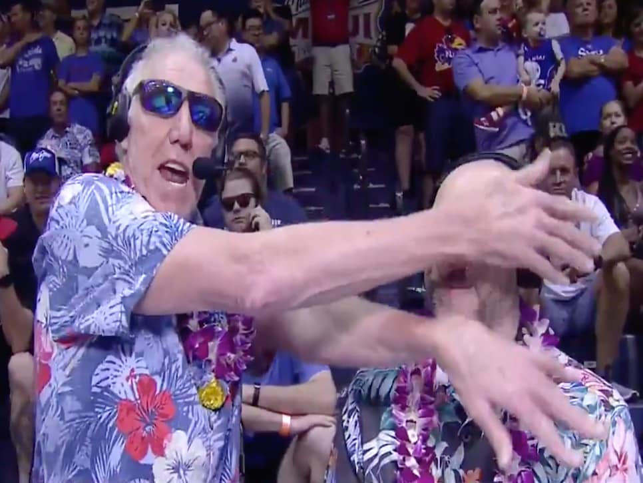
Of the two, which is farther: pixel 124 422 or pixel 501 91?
pixel 501 91

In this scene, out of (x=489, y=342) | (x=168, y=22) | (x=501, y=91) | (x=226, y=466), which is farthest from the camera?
(x=168, y=22)

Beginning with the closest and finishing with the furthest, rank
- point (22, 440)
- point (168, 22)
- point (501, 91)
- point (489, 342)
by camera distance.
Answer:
point (489, 342)
point (22, 440)
point (501, 91)
point (168, 22)

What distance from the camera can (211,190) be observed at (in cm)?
307

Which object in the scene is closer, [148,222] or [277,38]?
[148,222]

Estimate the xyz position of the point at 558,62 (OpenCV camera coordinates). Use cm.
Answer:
(104, -79, 477)

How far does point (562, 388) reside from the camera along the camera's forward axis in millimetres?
1374

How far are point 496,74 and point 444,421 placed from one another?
3.43m

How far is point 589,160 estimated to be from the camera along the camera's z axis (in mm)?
4445

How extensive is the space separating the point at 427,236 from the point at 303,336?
395mm

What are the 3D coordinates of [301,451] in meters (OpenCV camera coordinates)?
(-0.05, 0.52, 2.70)

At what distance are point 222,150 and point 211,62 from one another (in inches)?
5.2

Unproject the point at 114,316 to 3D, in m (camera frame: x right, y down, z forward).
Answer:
(-0.24, 0.09, 1.26)

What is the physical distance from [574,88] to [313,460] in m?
2.75

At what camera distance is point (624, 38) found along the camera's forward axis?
5.10 meters

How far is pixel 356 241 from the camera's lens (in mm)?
1152

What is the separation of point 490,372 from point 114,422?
1.58ft

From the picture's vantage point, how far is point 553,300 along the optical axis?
3.75 metres

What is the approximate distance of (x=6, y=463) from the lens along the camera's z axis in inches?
139

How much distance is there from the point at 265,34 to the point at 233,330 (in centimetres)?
476

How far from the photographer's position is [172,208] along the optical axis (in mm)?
1438

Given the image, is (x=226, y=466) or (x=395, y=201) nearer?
(x=226, y=466)

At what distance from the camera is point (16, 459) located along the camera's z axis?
11.3ft
